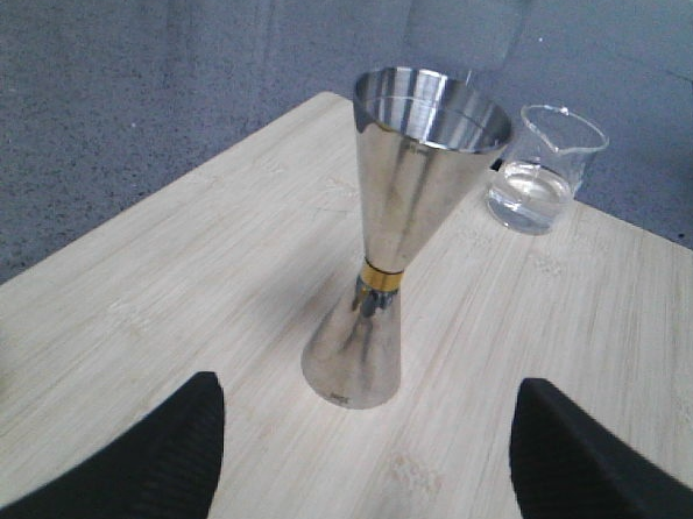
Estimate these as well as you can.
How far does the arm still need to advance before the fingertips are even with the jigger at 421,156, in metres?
0.05
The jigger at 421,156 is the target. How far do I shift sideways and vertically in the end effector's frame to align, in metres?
0.01 right, then 0.04 up
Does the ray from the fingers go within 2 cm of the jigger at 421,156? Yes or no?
No
